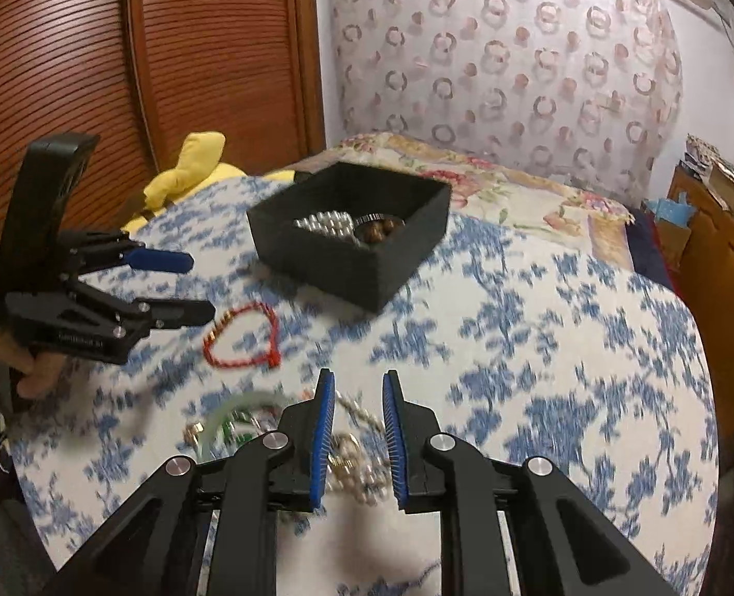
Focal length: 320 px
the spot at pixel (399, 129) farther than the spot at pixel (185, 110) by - 1256 mm
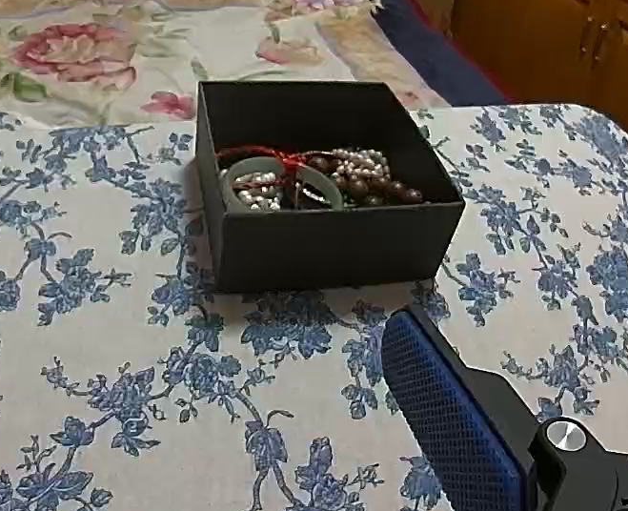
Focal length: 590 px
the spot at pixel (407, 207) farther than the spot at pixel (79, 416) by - 52 mm
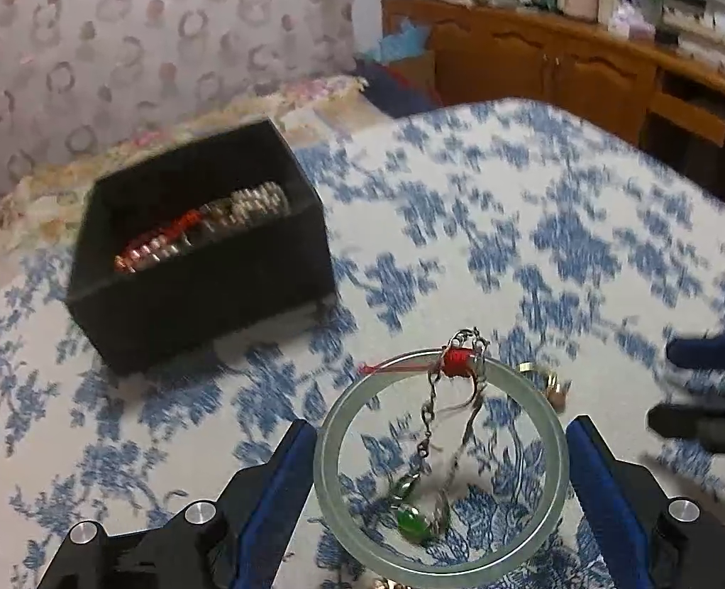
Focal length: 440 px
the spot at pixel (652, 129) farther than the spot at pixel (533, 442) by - 895 mm
